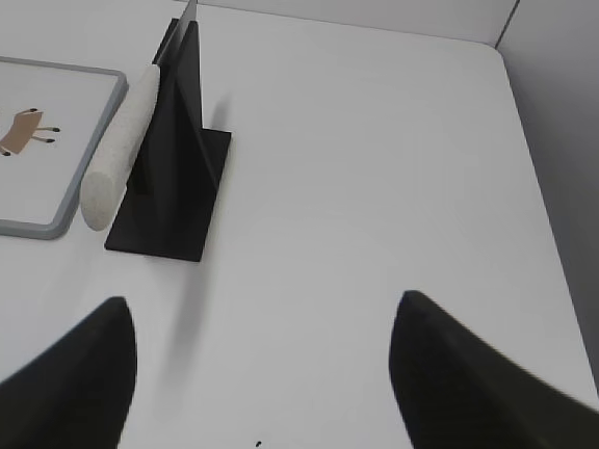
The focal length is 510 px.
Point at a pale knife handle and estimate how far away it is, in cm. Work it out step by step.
Pixel: (109, 168)
Opposite edges: (101, 138), (137, 152)
Span in pixels = √((137 − 101)² + (152 − 138)²) = 39 px
Physical span ≈ 2.1 cm
Distance from the camera = focal length × physical span / span in pixels = 510 × 2.1 / 39 = 27.5 cm
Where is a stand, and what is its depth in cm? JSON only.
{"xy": [162, 220], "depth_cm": 39.1}
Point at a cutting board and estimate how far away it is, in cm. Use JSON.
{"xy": [17, 146], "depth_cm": 46.7}
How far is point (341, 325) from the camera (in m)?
0.386
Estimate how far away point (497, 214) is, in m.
0.469
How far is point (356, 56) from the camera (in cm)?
60.6
